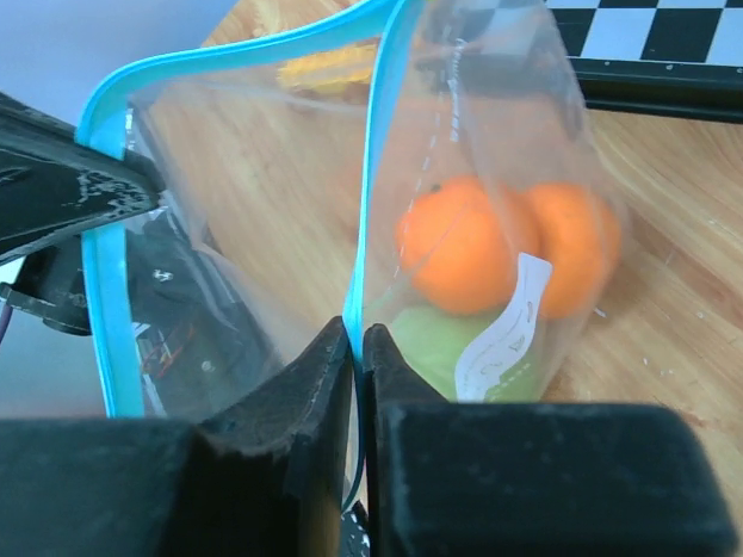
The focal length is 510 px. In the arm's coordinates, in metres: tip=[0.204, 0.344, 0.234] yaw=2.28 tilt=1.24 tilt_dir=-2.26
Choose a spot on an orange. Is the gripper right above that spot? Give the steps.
Orange: pixel (577, 222)
Spot straight below the gripper: (516, 384)
Offset right in the image ≈ 0.051 m
Offset up in the image ≈ 0.083 m
Image right, in the arm's axes = (cos(yaw), sin(yaw)) = (cos(2.28), sin(2.28)) = (-0.651, 0.759)
Image up, in the arm's axes = (-sin(yaw), cos(yaw)) = (-0.759, -0.651)
Move = offset right × image right + offset up × image up = 0.051 × (-0.651, 0.759) + 0.083 × (-0.759, -0.651) = (-0.096, -0.015) m
Goal = tip + move = (0.204, 0.344) + (-0.096, -0.015) = (0.108, 0.329) m
Distance to move = √((-0.096)² + (-0.015)²) = 0.097 m
Lined up (within 0.02 m)? 0.097 ≥ 0.02, so no
